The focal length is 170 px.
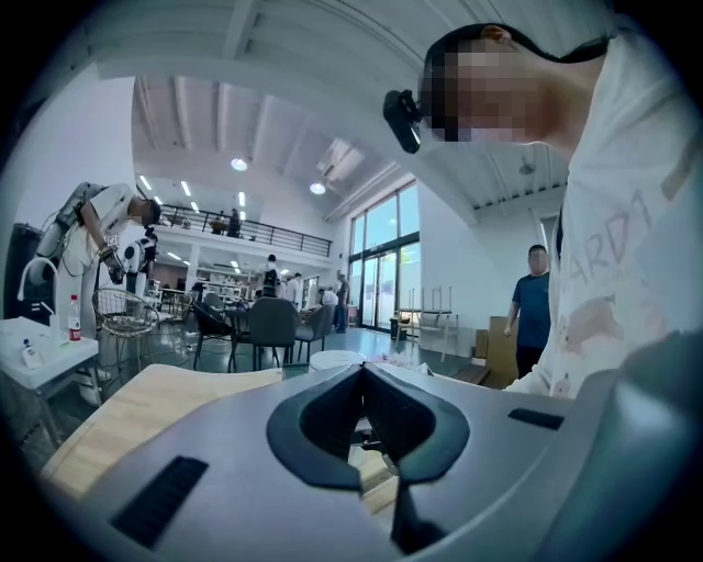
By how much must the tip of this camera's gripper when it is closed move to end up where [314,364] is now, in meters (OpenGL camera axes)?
(-0.092, -0.121, -0.208)

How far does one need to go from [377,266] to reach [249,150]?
5712 millimetres

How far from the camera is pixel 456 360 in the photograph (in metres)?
2.644

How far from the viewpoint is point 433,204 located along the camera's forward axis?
3.563 m

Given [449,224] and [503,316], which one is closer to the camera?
[503,316]

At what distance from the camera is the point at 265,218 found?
16.667 ft

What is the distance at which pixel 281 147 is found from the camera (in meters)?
4.040

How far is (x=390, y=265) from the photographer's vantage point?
182.44 inches

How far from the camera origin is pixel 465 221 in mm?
2710

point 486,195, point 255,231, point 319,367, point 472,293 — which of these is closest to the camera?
point 319,367

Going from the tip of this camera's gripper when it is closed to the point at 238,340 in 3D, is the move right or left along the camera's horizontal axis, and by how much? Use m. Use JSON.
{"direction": "left", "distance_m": 1.277}

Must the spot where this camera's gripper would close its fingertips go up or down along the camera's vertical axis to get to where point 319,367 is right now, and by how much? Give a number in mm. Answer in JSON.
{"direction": "down", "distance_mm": 120}

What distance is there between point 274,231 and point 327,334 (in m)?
4.742

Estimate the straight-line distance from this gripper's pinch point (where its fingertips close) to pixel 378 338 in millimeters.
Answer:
3914

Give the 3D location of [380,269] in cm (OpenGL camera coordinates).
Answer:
(75.5, 34.9, -488.3)

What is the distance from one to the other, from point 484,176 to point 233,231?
22.040 feet

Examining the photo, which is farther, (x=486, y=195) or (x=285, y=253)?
(x=285, y=253)

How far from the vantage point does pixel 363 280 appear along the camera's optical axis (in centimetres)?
531.5

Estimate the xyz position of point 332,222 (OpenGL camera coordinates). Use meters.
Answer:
(-0.885, 2.279, -6.158)

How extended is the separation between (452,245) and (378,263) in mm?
2236

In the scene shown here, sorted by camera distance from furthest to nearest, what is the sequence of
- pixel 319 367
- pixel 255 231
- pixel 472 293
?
pixel 255 231, pixel 472 293, pixel 319 367

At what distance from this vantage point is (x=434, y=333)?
3.206 metres

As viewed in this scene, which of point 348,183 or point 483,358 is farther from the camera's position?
point 348,183

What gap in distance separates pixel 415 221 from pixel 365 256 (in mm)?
1919

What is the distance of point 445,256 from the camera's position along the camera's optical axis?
3.284 meters

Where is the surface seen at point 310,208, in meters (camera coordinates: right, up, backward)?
(-1.660, 2.713, -5.727)

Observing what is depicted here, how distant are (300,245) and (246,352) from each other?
13.680 ft
